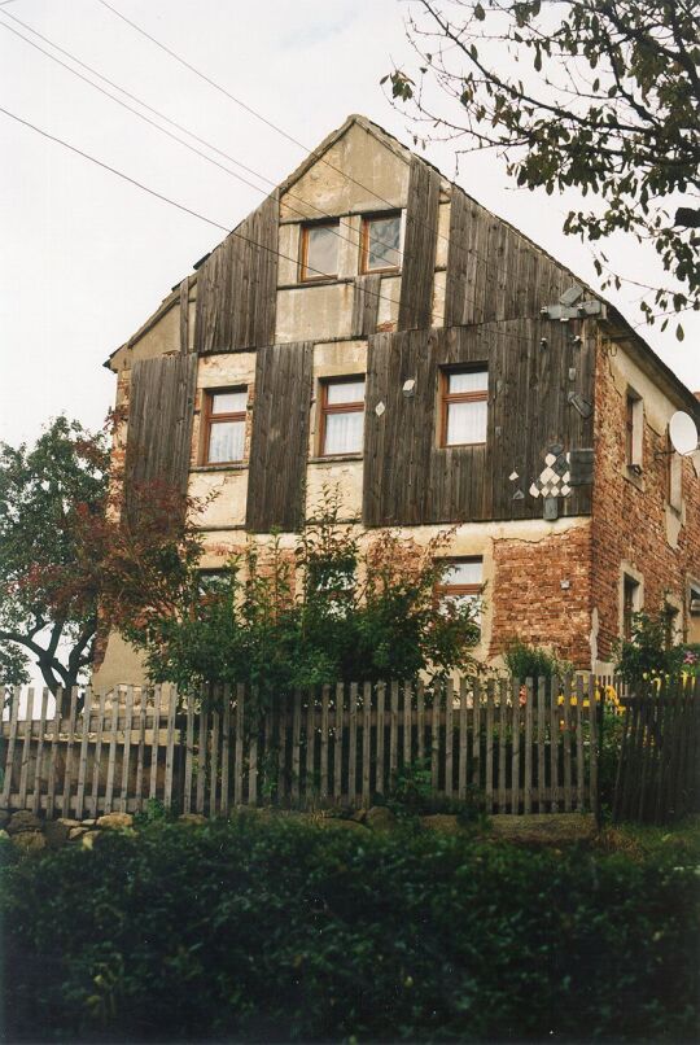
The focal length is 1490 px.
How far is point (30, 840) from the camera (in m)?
16.547
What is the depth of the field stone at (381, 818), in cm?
1557.0
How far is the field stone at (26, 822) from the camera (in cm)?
1704.7
